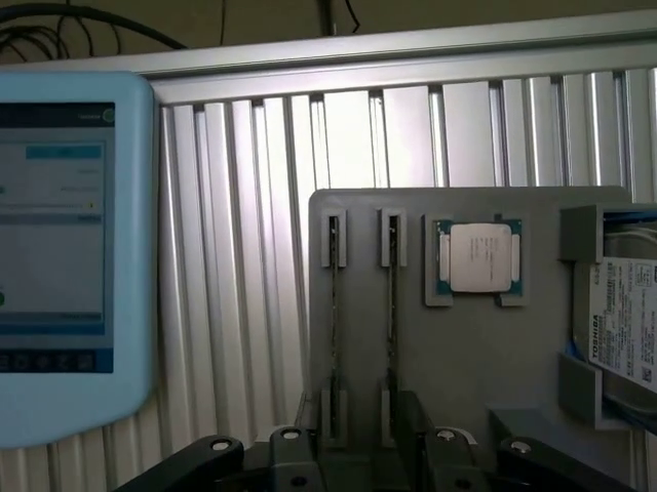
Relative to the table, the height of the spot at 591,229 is 1.7 inches.
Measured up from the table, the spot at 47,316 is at 1.4 inches.
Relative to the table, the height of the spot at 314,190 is 0.0 inches.
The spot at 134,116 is 1.3 inches above the table.
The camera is 10.7 inches above the table.
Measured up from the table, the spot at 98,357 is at 1.5 inches.
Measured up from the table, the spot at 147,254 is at 1.2 inches.
